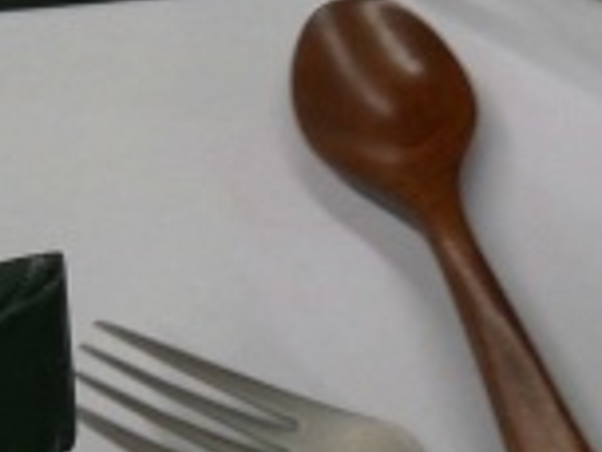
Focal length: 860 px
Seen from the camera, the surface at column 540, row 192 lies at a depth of 18.3 cm.
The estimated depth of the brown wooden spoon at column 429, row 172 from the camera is 17.5 cm.
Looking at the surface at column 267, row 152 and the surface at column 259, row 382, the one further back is the surface at column 267, row 152.
